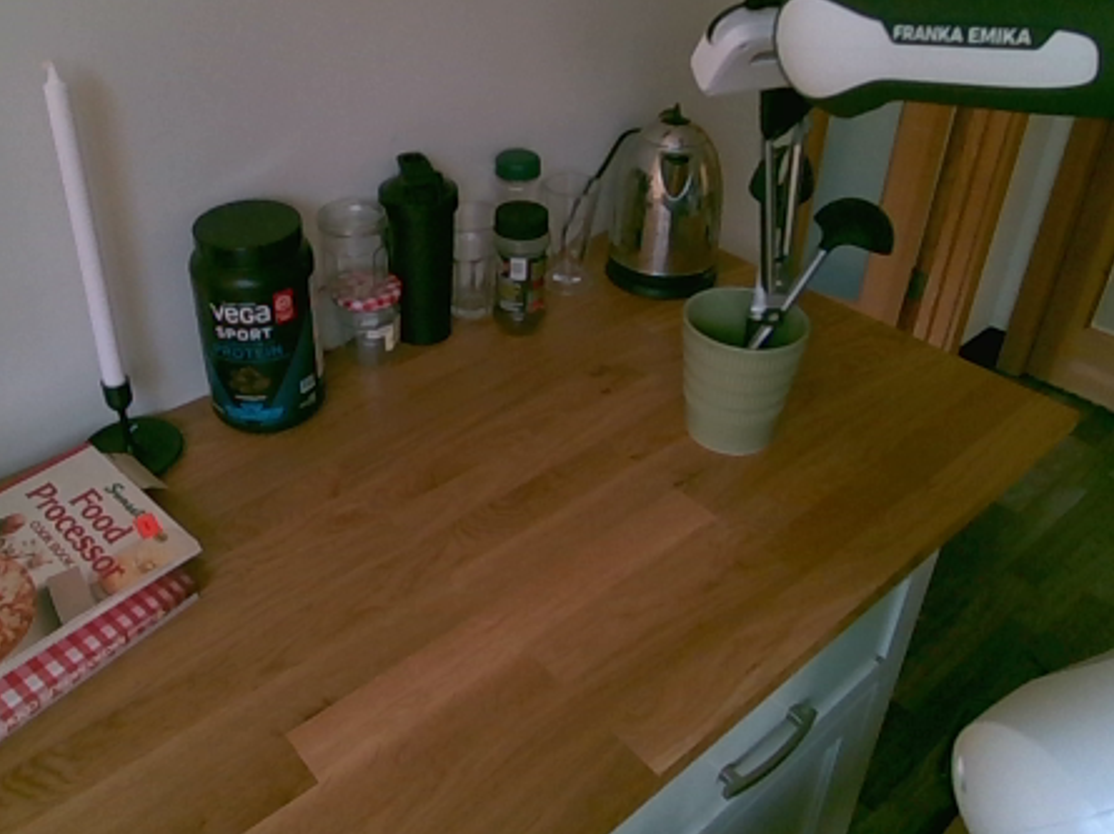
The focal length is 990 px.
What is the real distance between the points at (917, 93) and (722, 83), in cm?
25.3
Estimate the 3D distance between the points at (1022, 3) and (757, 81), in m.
0.320
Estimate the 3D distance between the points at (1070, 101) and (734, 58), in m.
0.312
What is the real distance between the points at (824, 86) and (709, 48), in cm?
18.7
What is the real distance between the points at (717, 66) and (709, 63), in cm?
0.9
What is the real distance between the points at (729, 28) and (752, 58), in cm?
3.7
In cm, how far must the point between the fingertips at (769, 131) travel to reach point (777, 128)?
2.4
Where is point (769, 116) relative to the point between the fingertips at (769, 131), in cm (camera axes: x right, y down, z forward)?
-1.2, -0.8, -3.5
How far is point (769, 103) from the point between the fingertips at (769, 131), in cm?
4.8
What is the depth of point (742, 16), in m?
0.741
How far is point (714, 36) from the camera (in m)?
0.758
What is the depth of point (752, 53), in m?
0.762
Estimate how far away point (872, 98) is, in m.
0.580
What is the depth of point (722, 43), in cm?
76.0
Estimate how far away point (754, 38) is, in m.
0.745
